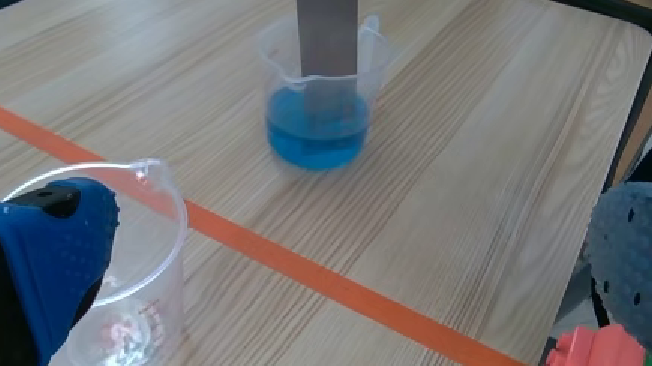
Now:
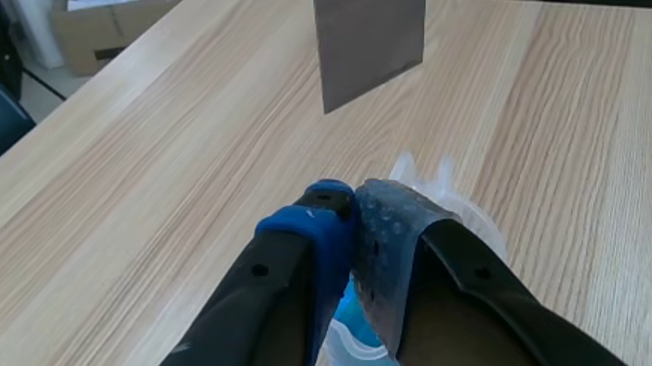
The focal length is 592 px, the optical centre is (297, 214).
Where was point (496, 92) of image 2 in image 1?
[432, 28]
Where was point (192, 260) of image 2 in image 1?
[182, 75]
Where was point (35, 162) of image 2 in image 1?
[71, 1]
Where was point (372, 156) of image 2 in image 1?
hidden
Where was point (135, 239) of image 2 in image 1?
[142, 57]
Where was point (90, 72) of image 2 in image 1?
hidden
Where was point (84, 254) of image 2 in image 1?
[102, 58]
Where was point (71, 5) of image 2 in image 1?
out of view
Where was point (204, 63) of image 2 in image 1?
out of view
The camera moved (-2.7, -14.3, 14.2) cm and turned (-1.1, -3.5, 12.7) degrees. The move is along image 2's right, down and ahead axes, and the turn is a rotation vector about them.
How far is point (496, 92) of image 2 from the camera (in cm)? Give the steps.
Match in image 1: (432, 28)
Lens distortion: small
With the camera's turn undone = (432, 28) rotated by (1.1, 3.5, -12.7) degrees = (425, -17)
Parallax in y = -17 - 92 = -109 px
Pixels from centre = -17 - 214 = -231 px
Depth = (focal length × move down - pixels from centre × move ahead) / parallax = (592 × (-14.3) - (-231) × 14.2) / (-109) = (-8465.6 - (-3280.2)) / (-109) = -5185.4 / (-109) = 47.6 cm
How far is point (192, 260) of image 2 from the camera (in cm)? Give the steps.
Match in image 1: (182, 75)
Lens distortion: small
With the camera's turn undone = (182, 75) rotated by (1.1, 3.5, -12.7) degrees = (190, 89)
Parallax in y = 89 - 260 = -171 px
Pixels from centre = 89 - 214 = -125 px
Depth = (focal length × move down - pixels from centre × move ahead) / parallax = (592 × (-14.3) - (-125) × 14.2) / (-171) = (-8465.6 - (-1775)) / (-171) = -6690.6 / (-171) = 39.1 cm
